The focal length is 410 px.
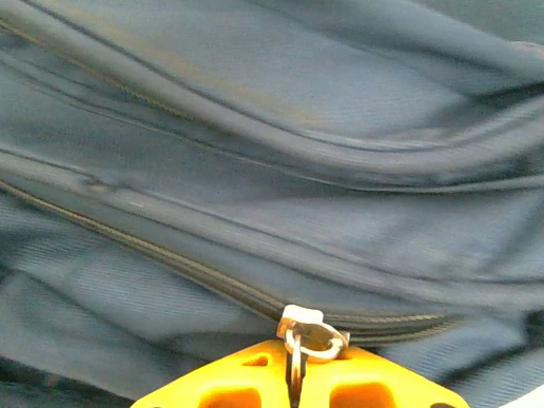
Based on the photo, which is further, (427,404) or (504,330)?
(504,330)

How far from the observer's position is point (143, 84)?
0.312 feet

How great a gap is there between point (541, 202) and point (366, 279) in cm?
4.6

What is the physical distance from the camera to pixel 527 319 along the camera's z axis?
91 mm

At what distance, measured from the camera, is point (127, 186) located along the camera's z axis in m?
0.093

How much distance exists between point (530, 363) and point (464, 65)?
0.237 feet

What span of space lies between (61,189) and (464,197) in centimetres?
9.1

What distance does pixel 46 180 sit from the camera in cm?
9.5

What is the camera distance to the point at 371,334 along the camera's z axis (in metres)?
0.084

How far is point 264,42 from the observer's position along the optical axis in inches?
3.98

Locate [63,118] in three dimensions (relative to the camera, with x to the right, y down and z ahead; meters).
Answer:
(-0.050, -0.021, 0.100)

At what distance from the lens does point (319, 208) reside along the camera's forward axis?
0.294ft

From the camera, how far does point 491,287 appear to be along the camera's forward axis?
0.083 m

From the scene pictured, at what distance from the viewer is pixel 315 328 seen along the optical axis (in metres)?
0.080

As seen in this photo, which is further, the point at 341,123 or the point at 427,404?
the point at 341,123

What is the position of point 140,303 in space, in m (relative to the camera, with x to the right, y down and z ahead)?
(-0.030, 0.023, 0.095)

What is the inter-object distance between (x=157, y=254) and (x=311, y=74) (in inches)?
2.16

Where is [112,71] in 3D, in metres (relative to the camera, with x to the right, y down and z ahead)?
(-0.037, -0.031, 0.096)

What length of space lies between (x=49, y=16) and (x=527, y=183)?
0.120 meters

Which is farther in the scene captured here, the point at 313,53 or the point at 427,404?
the point at 313,53

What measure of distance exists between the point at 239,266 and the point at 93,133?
1.88 inches
